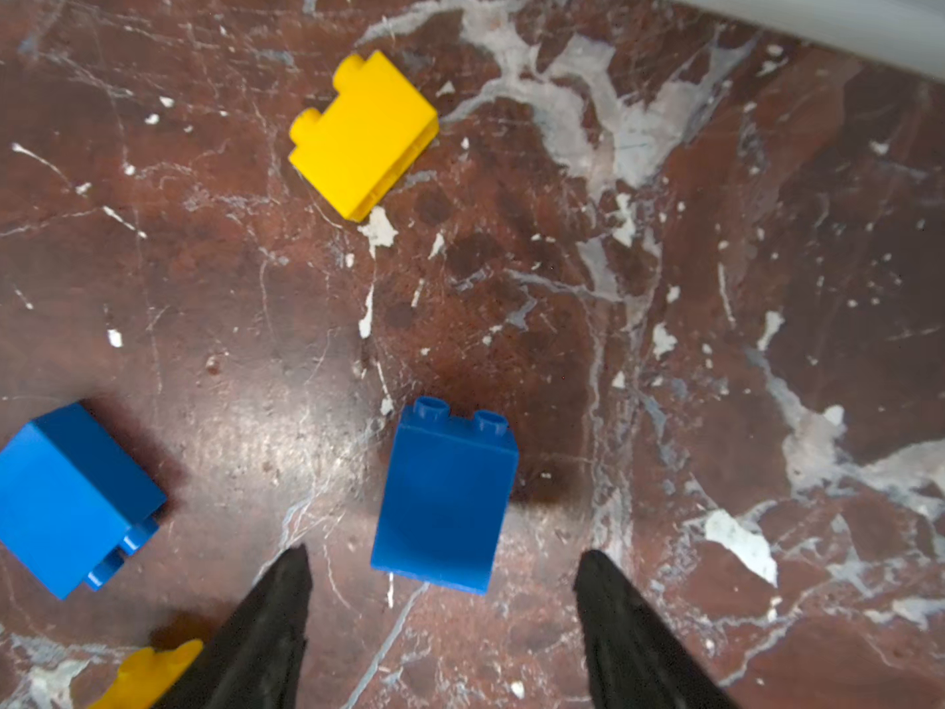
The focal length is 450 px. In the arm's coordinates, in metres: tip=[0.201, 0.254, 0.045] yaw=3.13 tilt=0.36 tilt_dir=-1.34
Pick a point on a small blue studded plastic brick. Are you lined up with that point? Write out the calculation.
Small blue studded plastic brick: at (455, 458)
Where the gripper would land: (440, 512)
Error right in the picture ≈ 0.004 m
Error up in the picture ≈ 0.014 m
Picture right, in the arm's axes = (cos(yaw), sin(yaw)) = (cos(3.13), sin(3.13)) = (-1.000, 0.012)
Picture up, in the arm's axes = (-sin(yaw), cos(yaw)) = (-0.012, -1.000)
Move = error right × picture right + error up × picture up = 0.004 × (-1.000, 0.012) + 0.014 × (-0.012, -1.000) = (-0.004, -0.014) m
Target = tip + move = (0.201, 0.254) + (-0.004, -0.014) = (0.197, 0.240) m
Distance to move = √((-0.004)² + (-0.014)²) = 0.015 m
Lined up (within 0.02 m)? 0.015 < 0.02, so yes
